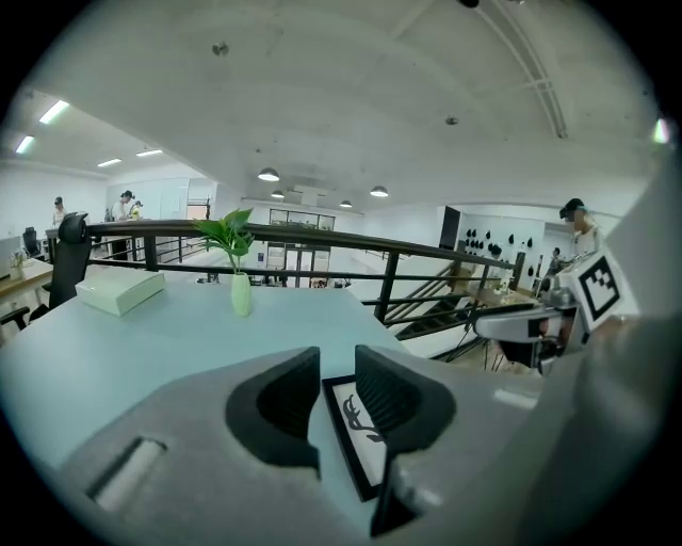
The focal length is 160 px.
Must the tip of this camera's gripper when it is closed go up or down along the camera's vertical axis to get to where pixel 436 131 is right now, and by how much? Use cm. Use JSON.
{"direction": "up", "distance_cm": 298.1}

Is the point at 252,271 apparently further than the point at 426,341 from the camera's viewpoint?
No

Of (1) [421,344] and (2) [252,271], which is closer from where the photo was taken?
(2) [252,271]

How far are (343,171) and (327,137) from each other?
5.056 ft

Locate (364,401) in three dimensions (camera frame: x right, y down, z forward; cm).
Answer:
(1.5, 8.2, 8.3)

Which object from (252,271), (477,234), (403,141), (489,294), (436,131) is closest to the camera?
(252,271)

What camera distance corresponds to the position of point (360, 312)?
56.6cm

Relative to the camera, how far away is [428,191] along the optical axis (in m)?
3.740

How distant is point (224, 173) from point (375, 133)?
3.980 m

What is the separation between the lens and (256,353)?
0.305 metres

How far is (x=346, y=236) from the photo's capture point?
2.710 ft

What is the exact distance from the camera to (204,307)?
1.349 feet

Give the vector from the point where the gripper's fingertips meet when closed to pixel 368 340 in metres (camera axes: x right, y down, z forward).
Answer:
(0.068, 0.139, 0.302)

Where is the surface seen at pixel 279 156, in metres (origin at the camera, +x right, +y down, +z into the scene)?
(-1.704, -3.205, 3.829)

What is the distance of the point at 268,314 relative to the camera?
0.464 metres

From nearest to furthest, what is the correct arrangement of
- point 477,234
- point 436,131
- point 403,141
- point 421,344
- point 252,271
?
point 252,271, point 421,344, point 436,131, point 403,141, point 477,234

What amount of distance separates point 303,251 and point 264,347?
6802 mm

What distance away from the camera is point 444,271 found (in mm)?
3164

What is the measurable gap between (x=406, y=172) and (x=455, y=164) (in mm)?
1536

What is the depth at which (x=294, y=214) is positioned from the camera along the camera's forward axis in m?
6.303

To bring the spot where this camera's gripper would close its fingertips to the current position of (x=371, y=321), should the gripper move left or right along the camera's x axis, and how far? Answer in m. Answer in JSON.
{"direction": "right", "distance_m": 0.095}

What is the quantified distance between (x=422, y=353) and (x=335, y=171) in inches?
208.92

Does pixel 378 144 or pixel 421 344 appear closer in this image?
pixel 421 344

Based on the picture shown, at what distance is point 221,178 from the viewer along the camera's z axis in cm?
336.6

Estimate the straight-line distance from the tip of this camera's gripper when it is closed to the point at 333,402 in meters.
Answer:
0.196

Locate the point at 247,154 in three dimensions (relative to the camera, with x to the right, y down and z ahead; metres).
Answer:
(-2.492, -3.124, 3.432)

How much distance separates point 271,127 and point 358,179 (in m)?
3.228
